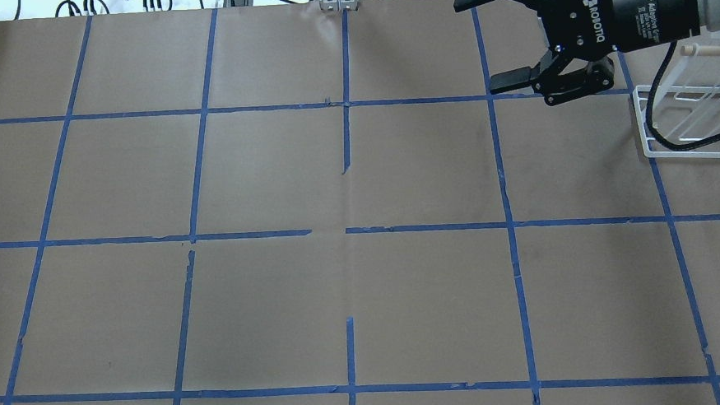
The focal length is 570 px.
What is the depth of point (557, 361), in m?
0.784
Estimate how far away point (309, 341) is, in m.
0.814
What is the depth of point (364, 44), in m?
1.035
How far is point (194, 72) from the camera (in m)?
1.032
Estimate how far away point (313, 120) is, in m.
0.975
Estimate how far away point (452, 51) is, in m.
1.015
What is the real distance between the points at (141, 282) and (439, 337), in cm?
45.0
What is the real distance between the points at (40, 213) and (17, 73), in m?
0.307
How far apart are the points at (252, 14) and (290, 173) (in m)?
0.362
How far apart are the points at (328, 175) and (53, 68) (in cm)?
55.9
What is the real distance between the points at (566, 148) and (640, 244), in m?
0.185
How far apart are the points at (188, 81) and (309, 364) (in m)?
0.557
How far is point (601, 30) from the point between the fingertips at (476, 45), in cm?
10.4
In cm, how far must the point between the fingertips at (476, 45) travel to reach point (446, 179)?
40.4
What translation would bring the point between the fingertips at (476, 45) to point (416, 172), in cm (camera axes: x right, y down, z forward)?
0.3, 6.7, 40.0
